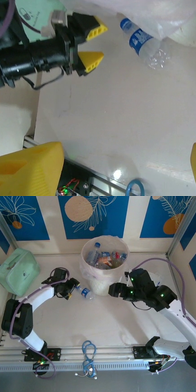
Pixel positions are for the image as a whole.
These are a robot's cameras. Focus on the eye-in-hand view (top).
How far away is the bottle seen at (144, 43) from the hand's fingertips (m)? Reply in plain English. Measured at the fingertips, my distance to the bottle seen at (144, 43) is 0.301 m.
